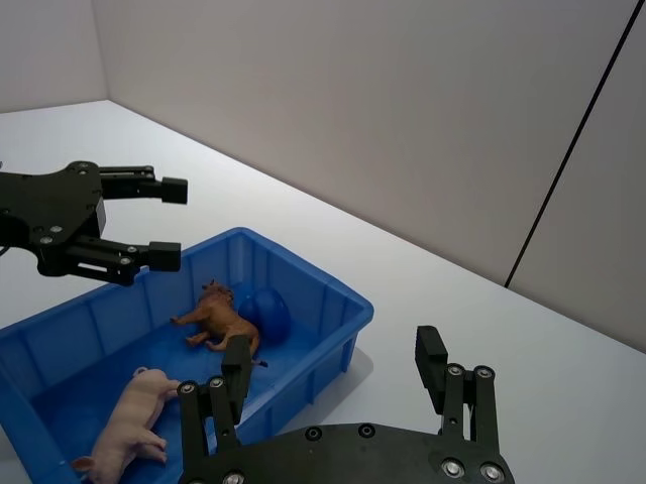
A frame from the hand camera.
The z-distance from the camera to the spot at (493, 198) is 19.0 in.
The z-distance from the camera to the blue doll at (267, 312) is 14.6 in.
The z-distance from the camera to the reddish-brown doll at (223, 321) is 14.6 in.
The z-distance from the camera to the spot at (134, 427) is 10.9 in.
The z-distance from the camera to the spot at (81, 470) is 9.8 in.
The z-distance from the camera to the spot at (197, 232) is 21.3 in.
